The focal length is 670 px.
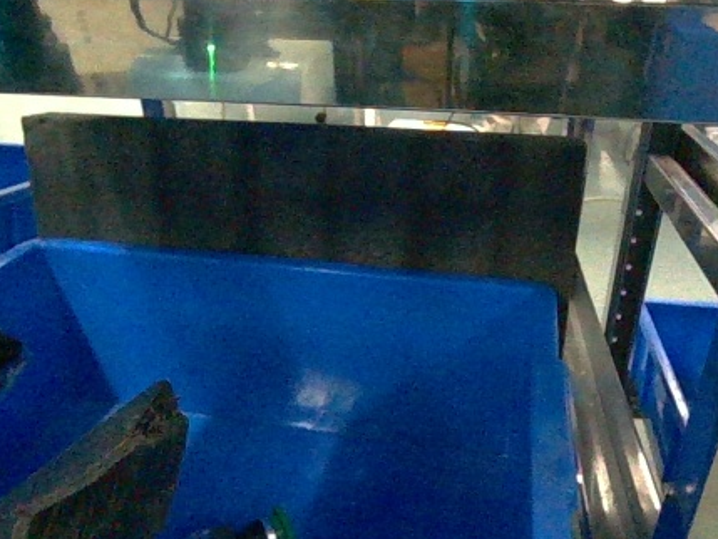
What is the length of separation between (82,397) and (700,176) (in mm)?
729

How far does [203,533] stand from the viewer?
48.9 centimetres

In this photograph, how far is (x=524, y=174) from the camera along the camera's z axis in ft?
1.680

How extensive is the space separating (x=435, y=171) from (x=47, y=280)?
36.8 centimetres

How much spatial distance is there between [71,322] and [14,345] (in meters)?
0.255

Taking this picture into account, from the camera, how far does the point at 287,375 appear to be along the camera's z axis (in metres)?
0.611

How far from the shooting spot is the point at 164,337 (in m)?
0.627

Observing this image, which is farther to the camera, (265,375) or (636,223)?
(636,223)

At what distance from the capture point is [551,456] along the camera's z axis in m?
0.350

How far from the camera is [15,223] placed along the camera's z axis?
90.5cm

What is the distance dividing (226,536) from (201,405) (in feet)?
0.600

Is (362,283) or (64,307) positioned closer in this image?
(362,283)

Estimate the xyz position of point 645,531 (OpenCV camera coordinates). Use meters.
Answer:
(0.213, 0.196, 0.494)

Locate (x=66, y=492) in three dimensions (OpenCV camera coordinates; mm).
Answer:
(-32, 24, 75)

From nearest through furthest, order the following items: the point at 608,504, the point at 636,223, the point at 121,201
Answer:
1. the point at 608,504
2. the point at 121,201
3. the point at 636,223

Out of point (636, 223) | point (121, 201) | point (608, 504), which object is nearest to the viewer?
point (608, 504)

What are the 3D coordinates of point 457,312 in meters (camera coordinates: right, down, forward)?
(0.080, 0.034, 0.544)

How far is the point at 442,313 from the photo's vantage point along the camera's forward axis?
0.548 m

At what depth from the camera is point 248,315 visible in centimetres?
59.6

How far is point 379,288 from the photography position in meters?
0.553

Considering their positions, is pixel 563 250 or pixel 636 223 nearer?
pixel 563 250

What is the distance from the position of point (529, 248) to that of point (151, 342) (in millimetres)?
352
